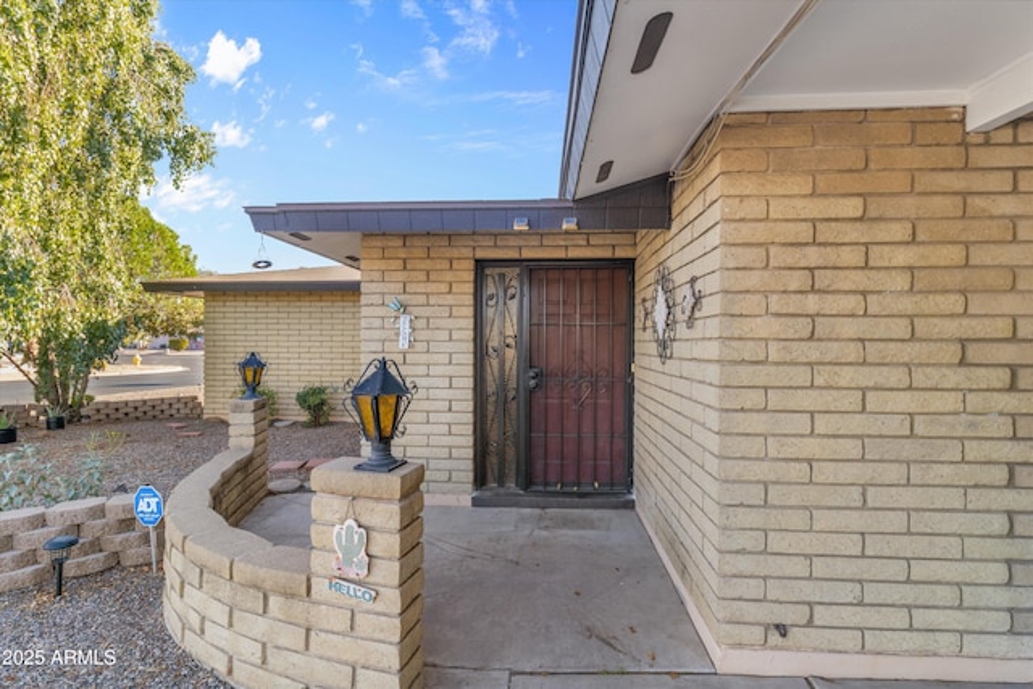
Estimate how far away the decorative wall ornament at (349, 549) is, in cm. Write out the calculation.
Edges: (349, 518), (353, 579)
True size ≈ 24.6 cm
Apparent size = √((353 − 349)² + (579 − 518)²) = 61 px
Focal length ≈ 490 px
Distance = focal length × true size / apparent size = 490 × 24.6 / 61 = 197.6 cm
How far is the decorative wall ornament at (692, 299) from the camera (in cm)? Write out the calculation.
Edges: (698, 277), (683, 322)
True size ≈ 26.2 cm
Apparent size = √((698 − 683)² + (322 − 277)²) = 47 px
Distance = focal length × true size / apparent size = 490 × 26.2 / 47 = 273.1 cm
